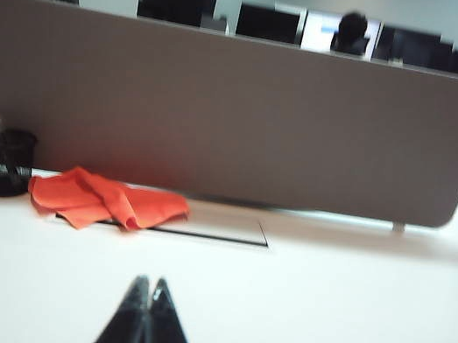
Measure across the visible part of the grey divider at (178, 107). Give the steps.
Real span ≈ 31.4 cm
Opposite edges: (165, 188), (191, 30)
Span in pixels = sqrt((191 - 165)^2 + (188 - 30)^2) = 160 px
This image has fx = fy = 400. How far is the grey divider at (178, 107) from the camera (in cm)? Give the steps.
Depth = focal length * real span / span in pixels = 400 * 31.4 / 160 = 78.5 cm
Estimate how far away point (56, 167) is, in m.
0.785
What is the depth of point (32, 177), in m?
0.746
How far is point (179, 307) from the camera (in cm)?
52.6
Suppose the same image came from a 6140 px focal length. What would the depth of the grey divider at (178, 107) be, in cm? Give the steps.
Depth = focal length * real span / span in pixels = 6140 * 31.4 / 160 = 1205.0 cm
